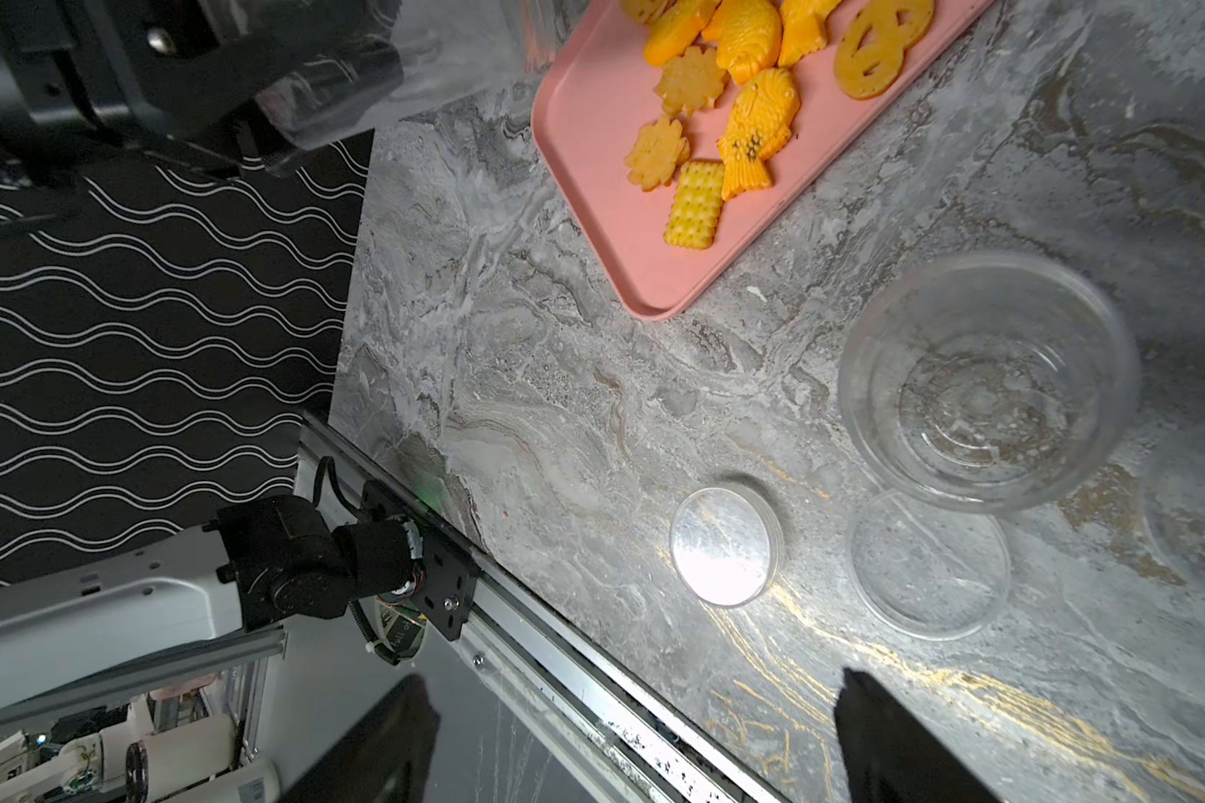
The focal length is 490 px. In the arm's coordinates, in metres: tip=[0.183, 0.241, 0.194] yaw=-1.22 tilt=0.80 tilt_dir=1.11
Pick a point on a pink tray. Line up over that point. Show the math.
Pink tray: at (595, 101)
Where the gripper would land: (855, 562)
Gap right in the image ≈ -0.164 m
Gap up in the image ≈ 0.293 m
Image right, in the arm's axes = (cos(yaw), sin(yaw)) = (cos(-1.22), sin(-1.22)) = (0.344, -0.939)
Image up, in the arm's axes = (-sin(yaw), cos(yaw)) = (0.939, 0.344)
Move = gap right × image right + gap up × image up = -0.164 × (0.344, -0.939) + 0.293 × (0.939, 0.344) = (0.219, 0.255) m
New position = tip + move = (0.183, 0.241) + (0.219, 0.255) = (0.402, 0.496) m
Length of the move = √(0.219² + 0.255²) = 0.336 m
Lined up before the move (within 0.02 m)? 0.336 ≥ 0.02, so no
